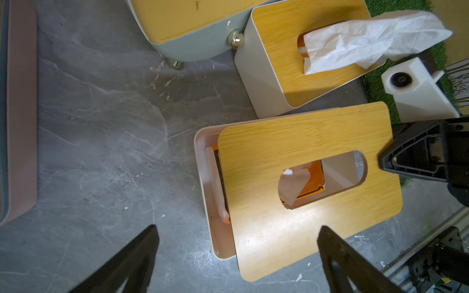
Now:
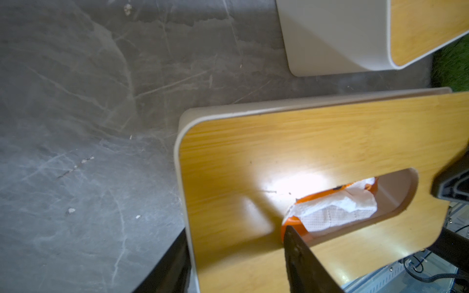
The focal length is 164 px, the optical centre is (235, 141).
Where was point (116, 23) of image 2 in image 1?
[162, 104]
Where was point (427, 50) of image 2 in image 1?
[312, 98]
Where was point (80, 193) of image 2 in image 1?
[132, 196]
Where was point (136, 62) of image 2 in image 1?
[170, 120]
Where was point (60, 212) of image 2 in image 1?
[119, 209]
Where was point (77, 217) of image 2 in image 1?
[128, 213]
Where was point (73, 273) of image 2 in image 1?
hidden
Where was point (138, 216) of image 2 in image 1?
[163, 215]
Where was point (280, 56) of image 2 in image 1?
[251, 110]
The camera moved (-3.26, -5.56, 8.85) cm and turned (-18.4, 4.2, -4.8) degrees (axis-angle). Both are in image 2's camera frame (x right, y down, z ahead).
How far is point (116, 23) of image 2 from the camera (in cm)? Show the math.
Same point in image 1: (162, 104)
Lens distortion: small, but non-square pixels can throw off triangulation
Depth ≈ 12.1 cm
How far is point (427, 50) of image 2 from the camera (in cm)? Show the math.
Same point in image 1: (312, 98)
Lens distortion: small, but non-square pixels can throw off triangulation
Depth ≈ 10.5 cm
